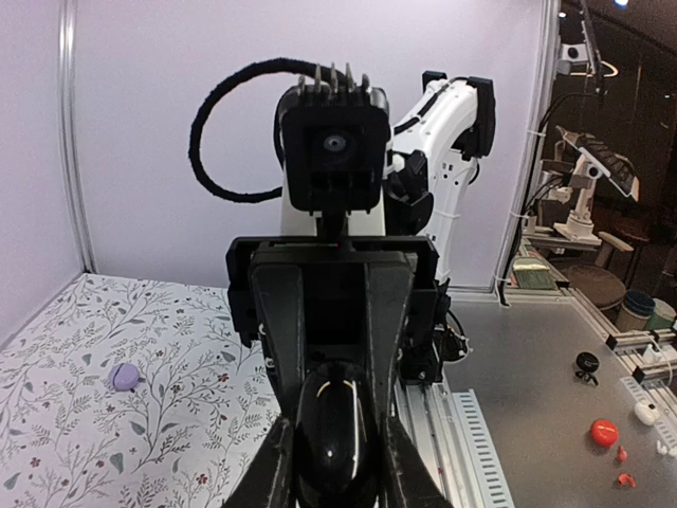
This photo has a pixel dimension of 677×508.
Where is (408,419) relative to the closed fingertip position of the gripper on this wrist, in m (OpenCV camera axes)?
(0.102, 0.186, 0.367)

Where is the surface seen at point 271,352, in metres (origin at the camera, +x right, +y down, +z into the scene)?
(-0.024, 0.039, 0.133)

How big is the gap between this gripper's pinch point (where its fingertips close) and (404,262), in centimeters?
8.7

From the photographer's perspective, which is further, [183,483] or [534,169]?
[534,169]

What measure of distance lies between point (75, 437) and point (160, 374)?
17.3 centimetres

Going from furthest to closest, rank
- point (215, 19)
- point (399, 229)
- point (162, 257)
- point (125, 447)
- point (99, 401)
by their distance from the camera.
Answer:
point (162, 257) → point (215, 19) → point (99, 401) → point (125, 447) → point (399, 229)

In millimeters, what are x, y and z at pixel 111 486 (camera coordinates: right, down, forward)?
(-265, 280, 307)

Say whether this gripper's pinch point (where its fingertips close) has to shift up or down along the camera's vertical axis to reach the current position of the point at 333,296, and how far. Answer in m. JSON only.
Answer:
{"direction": "up", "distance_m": 0.030}

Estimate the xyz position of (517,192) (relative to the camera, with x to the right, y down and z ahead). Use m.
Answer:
(0.392, -0.124, 0.704)

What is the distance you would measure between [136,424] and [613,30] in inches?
188.88

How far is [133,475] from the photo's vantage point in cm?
33.0

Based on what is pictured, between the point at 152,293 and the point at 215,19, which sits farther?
the point at 152,293

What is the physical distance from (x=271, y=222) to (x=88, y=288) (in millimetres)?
451

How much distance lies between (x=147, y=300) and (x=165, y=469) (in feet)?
1.332

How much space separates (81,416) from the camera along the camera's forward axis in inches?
15.24

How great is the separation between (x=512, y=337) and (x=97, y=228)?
974 millimetres

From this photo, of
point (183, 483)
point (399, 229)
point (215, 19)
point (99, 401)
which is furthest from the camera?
point (215, 19)

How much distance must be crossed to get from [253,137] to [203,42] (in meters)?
0.225

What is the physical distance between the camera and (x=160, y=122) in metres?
0.668

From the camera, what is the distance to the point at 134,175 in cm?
71.3

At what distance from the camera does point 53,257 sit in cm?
65.6

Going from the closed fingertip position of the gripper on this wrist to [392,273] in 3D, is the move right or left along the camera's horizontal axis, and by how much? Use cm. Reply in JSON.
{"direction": "right", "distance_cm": 2.4}

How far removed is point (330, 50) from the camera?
0.614m

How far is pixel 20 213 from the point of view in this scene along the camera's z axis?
541mm

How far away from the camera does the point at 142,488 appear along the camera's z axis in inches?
12.48

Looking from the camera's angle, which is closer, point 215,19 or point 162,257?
point 215,19

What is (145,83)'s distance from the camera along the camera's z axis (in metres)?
0.634
